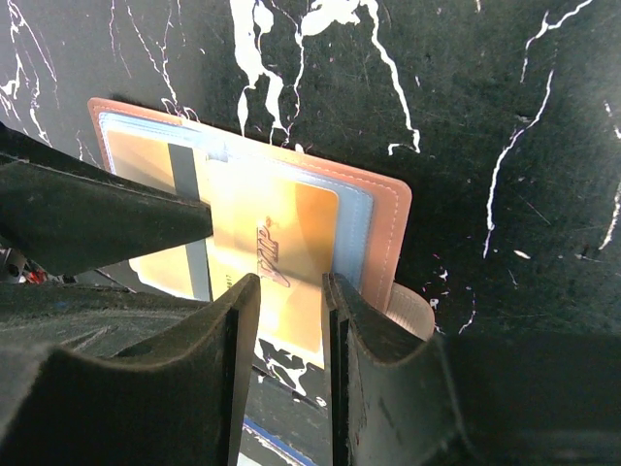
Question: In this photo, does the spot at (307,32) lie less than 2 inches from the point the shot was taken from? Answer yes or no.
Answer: No

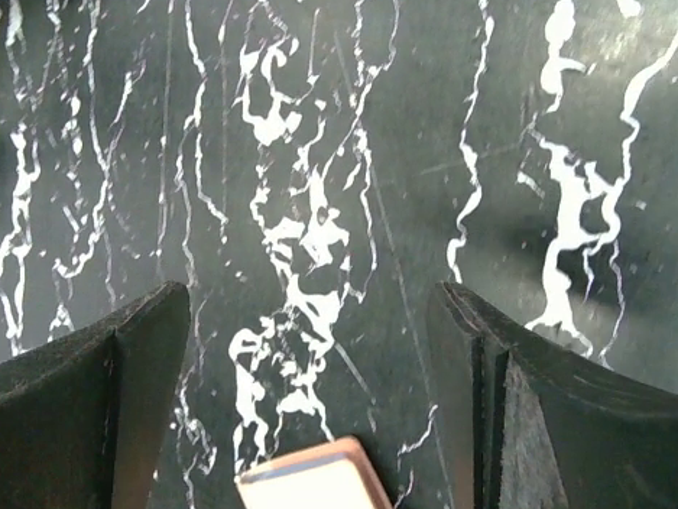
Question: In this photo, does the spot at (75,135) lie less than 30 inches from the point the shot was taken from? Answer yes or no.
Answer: Yes

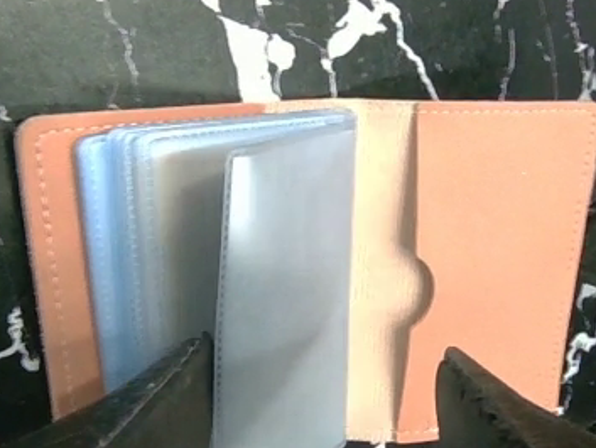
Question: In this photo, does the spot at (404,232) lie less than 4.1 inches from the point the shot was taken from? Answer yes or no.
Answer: No

